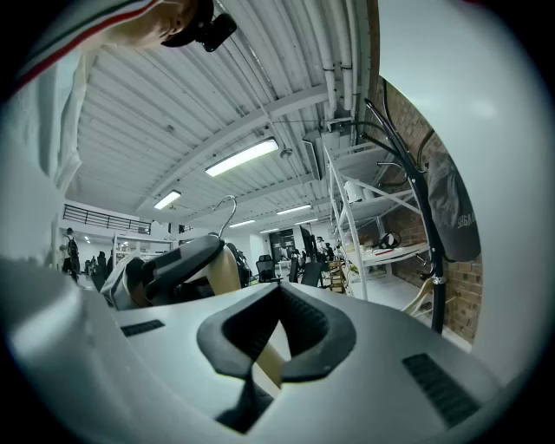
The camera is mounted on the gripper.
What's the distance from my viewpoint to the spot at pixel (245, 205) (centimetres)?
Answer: ~410.7 cm
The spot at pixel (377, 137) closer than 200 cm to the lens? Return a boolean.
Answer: true
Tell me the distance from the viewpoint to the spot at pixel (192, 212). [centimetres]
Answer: ~413.1 cm
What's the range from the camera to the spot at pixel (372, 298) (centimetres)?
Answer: ~104.4 cm
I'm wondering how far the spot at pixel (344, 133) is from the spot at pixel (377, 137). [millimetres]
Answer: ~521 mm
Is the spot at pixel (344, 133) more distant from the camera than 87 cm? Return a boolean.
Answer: true
